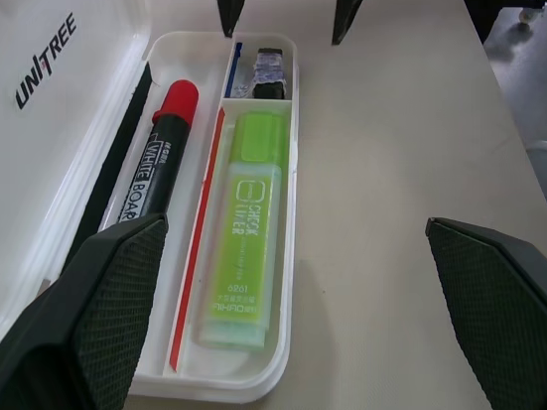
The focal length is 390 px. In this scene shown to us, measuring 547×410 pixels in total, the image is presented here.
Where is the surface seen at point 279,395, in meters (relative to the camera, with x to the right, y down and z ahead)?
(0.002, 0.064, 0.131)

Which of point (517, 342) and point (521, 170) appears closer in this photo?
point (517, 342)

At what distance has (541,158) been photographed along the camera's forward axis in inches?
12.64

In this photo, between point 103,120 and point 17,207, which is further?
point 103,120

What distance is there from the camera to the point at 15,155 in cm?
13.3

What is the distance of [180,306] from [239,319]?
23mm

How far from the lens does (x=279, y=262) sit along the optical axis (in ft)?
0.49

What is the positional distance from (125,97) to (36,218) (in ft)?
0.26

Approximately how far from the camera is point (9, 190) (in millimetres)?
131

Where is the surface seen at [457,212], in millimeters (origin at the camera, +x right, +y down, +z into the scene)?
(80, 4, 171)

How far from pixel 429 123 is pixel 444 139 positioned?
13 millimetres

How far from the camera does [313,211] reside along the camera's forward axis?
17.5 centimetres

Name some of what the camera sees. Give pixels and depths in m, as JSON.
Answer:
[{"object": "white pencil case", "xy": [251, 383], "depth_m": 0.121}, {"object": "black red-capped marker", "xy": [158, 155], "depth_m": 0.178}, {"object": "lime-green highlighter", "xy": [247, 228], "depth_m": 0.157}]

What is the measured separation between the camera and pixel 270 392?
0.433ft

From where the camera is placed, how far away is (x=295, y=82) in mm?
203

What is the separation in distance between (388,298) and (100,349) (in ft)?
0.37

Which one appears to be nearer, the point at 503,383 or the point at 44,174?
the point at 503,383

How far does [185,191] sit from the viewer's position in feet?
0.59
